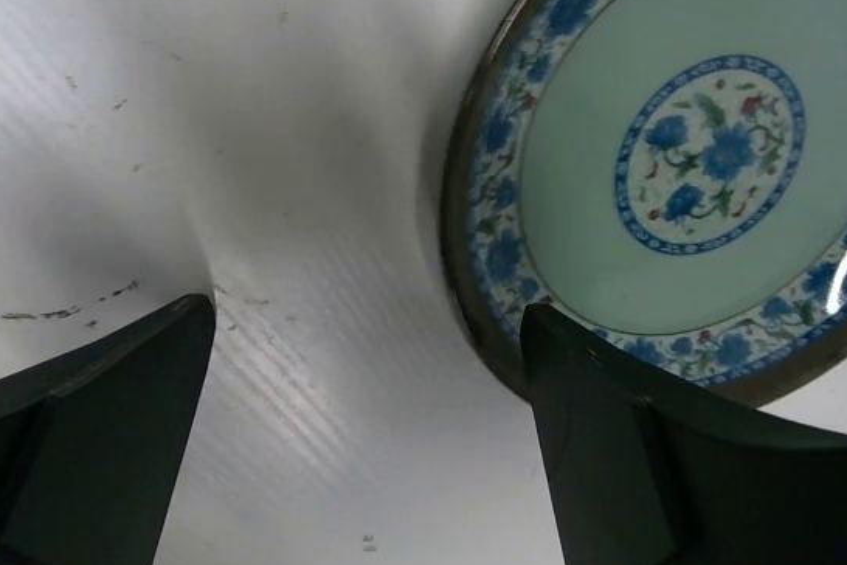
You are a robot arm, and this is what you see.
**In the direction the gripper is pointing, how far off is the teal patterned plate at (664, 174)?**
Around 31 mm.

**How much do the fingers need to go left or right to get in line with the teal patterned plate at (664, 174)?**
77 mm right.

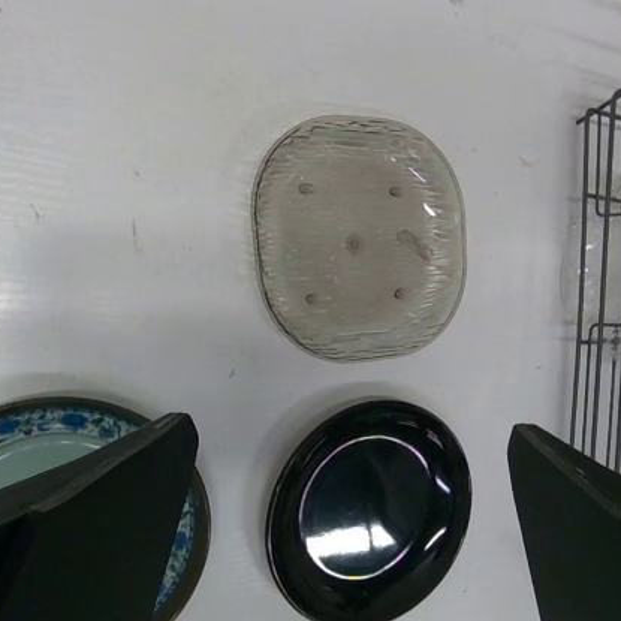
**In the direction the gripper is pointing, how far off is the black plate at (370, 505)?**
Around 92 mm.

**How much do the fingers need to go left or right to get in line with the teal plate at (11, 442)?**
169 mm left.

